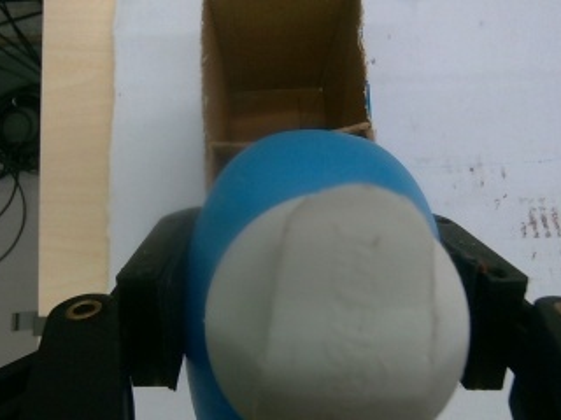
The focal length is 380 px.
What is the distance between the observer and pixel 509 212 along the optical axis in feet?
1.270

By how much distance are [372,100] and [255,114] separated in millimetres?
122

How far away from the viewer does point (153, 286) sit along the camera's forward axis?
0.230 ft

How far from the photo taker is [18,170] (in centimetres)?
104.9

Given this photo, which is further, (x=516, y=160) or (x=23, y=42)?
(x=23, y=42)

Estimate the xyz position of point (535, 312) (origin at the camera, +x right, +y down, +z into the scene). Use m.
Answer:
(0.047, 0.019, 0.071)

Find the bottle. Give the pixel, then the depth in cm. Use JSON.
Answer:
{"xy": [314, 263], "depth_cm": 5.9}

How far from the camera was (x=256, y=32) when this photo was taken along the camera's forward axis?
28.2 cm

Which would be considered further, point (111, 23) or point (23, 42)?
point (23, 42)

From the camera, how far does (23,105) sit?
102.9 cm

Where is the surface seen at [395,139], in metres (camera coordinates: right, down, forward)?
(0.116, -0.072, 0.392)

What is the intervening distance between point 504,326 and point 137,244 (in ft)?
1.203

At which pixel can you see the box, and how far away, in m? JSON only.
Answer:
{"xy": [279, 79], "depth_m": 0.370}

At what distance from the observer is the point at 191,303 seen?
8.1cm

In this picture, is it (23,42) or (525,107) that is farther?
(23,42)

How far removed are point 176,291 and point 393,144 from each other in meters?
0.352

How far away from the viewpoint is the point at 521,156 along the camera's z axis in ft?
1.285

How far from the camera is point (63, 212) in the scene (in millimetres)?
403

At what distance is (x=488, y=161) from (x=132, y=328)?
1.325ft
